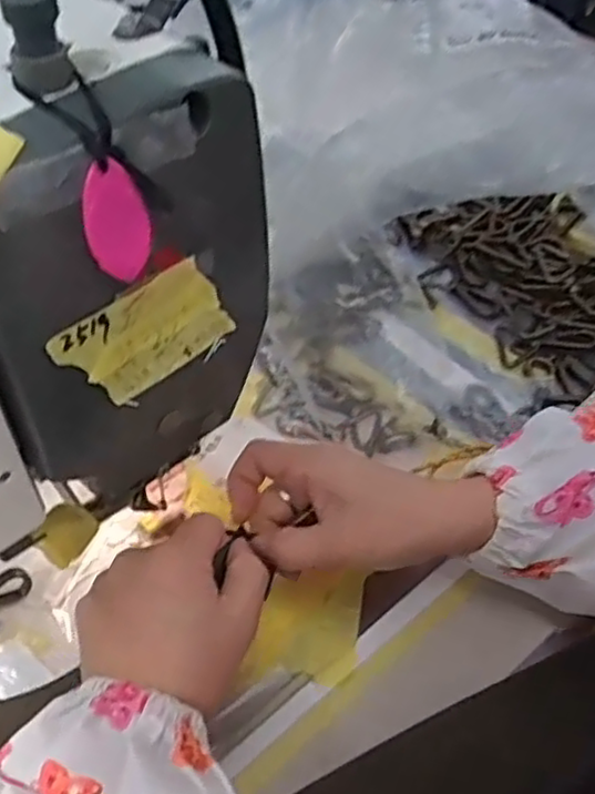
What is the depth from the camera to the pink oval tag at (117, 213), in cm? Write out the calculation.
Edge pixels: (109, 157), (131, 283)
Physical span across the line of sight ~ 3.8 cm
Span in pixels = sqrt((131 - 109)**2 + (283 - 157)**2) = 128 px
Focal length ~ 760 px
Depth = focal length * physical span / span in pixels = 760 * 3.8 / 128 = 22.6 cm
